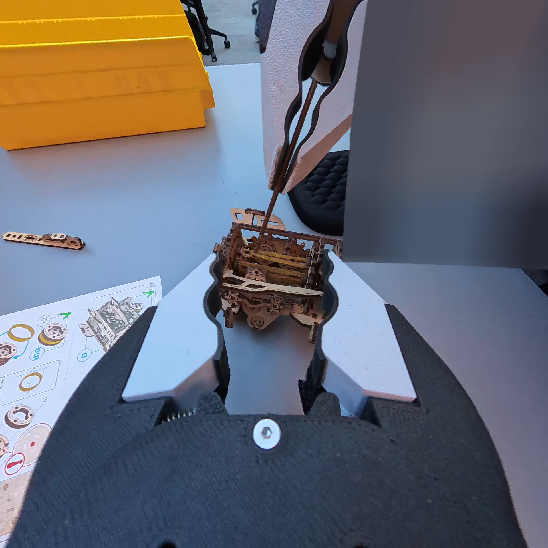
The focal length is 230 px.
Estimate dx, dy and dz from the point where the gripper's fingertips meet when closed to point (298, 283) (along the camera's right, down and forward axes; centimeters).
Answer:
(1.8, 2.1, 0.9)

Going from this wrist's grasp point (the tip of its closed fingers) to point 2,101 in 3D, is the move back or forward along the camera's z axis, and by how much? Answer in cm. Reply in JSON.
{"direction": "forward", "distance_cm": 10.8}

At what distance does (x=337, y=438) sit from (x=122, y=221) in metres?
0.28

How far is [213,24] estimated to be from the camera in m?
2.78

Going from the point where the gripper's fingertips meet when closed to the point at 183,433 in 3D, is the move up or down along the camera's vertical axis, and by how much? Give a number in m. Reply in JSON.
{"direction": "down", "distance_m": 0.049}

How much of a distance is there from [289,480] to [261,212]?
0.15 metres

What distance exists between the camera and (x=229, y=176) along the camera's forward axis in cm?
29.5

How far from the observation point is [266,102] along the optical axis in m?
0.12

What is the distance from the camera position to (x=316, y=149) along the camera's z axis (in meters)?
0.13

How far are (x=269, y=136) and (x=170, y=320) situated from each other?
110 millimetres

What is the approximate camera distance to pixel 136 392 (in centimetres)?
6.2

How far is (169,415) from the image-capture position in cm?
6.2

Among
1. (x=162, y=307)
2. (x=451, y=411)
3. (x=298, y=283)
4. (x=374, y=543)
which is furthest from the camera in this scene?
(x=298, y=283)

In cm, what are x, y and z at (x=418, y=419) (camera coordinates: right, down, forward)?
(3.5, 3.5, 5.6)

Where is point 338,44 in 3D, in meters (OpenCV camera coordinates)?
(0.034, -0.119, 0.120)

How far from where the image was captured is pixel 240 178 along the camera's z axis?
11.56 inches

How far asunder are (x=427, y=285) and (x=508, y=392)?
96 mm

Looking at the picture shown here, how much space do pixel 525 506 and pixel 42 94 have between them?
0.56 m

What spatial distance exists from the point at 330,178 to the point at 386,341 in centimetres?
24.1

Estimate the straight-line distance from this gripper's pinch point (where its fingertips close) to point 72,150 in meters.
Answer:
0.35

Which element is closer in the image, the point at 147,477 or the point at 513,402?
the point at 147,477

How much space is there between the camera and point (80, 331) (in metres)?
0.19

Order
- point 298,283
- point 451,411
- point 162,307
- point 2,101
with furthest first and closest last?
point 2,101 → point 298,283 → point 162,307 → point 451,411

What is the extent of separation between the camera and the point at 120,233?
0.24 meters

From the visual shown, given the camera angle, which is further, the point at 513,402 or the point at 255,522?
the point at 513,402

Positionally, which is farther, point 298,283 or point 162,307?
point 298,283

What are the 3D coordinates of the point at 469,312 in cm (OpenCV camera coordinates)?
(17.7, 3.5, 20.8)
